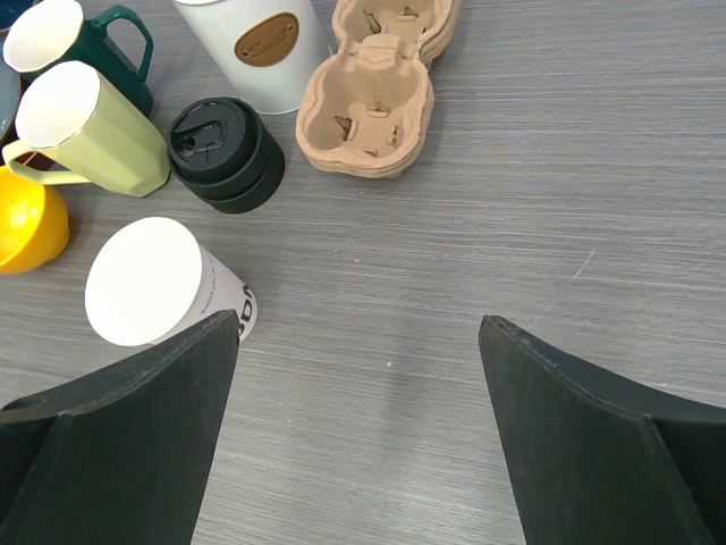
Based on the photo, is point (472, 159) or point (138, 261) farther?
point (472, 159)

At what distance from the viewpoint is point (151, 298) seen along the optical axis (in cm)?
28.6

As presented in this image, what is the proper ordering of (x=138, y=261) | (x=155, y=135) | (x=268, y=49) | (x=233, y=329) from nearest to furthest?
(x=233, y=329), (x=138, y=261), (x=268, y=49), (x=155, y=135)

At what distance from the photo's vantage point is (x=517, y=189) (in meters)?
0.366

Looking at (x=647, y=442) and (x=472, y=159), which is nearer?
(x=647, y=442)

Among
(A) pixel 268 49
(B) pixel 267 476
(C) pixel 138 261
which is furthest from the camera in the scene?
(A) pixel 268 49

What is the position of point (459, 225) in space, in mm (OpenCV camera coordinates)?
(79, -38, 368)

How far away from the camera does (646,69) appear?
37.1cm

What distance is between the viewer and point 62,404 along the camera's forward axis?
0.073 metres

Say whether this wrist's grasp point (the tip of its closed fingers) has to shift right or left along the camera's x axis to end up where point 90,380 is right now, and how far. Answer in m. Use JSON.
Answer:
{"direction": "left", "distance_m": 0.053}

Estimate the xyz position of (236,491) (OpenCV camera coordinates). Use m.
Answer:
(-0.100, 0.171, 0.343)

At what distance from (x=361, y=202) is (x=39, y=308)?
0.344 meters

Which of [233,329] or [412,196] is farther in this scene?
[412,196]

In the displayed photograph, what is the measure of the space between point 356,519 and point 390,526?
2.5 centimetres

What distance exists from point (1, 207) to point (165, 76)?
220 mm

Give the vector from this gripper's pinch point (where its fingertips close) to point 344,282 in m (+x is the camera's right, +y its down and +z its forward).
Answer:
(-0.015, -0.009, 0.227)

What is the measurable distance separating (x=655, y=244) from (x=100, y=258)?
400 millimetres

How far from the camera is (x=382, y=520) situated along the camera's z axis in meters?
0.313

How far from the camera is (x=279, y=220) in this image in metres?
0.409

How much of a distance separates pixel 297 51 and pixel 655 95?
0.998 feet

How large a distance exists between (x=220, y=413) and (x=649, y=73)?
1.389 ft

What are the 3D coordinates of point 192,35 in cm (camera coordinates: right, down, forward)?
(-20.2, -27.7, 51.6)

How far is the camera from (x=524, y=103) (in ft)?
1.271

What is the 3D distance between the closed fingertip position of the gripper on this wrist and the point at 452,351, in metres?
0.206

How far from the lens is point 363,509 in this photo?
0.318 m

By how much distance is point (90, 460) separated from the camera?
0.070 m

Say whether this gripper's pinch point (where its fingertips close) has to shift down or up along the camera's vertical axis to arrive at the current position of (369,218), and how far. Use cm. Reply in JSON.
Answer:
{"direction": "up", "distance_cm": 6.5}
